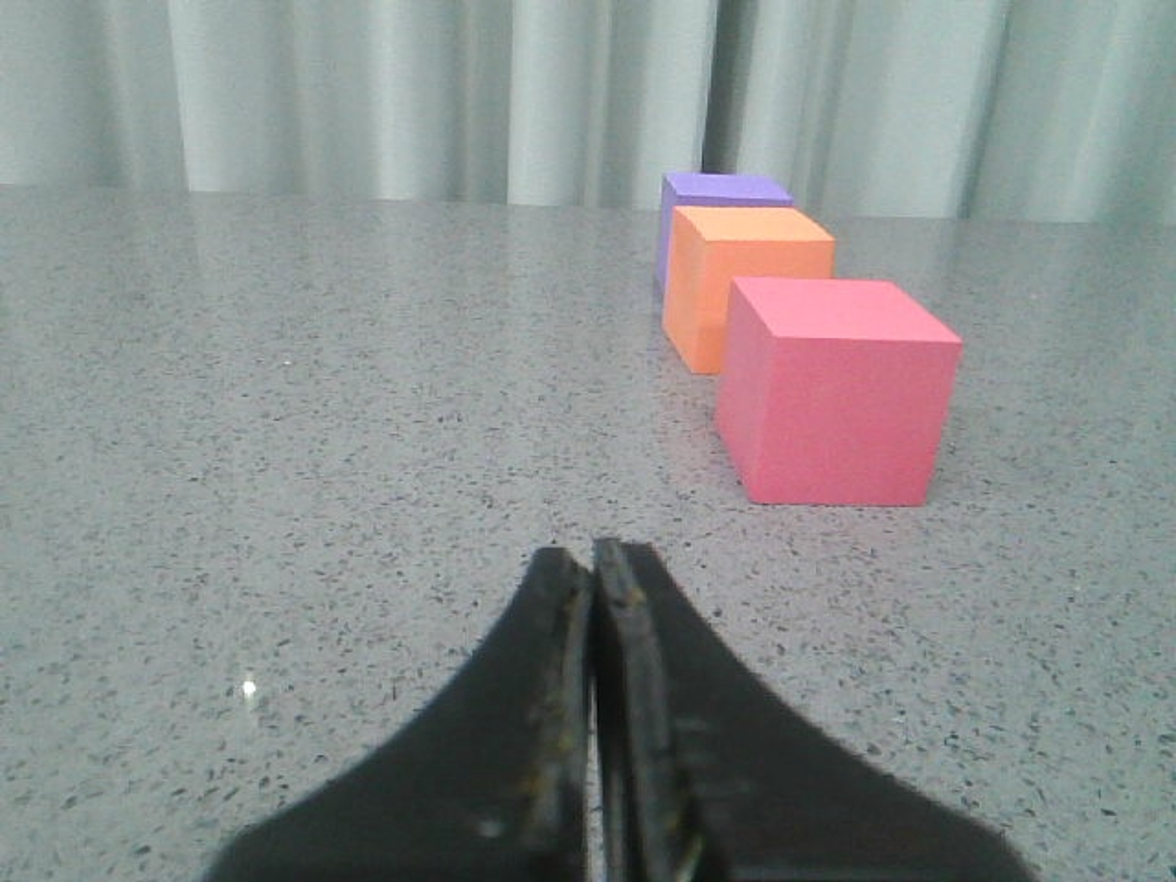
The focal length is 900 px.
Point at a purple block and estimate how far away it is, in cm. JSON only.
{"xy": [684, 188], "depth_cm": 48.2}
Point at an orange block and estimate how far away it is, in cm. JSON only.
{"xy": [717, 243], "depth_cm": 37.9}
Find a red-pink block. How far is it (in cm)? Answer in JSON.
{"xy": [838, 368], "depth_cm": 28.4}
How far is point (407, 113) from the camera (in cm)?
66.2
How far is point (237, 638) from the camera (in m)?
0.229
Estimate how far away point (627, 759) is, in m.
0.084
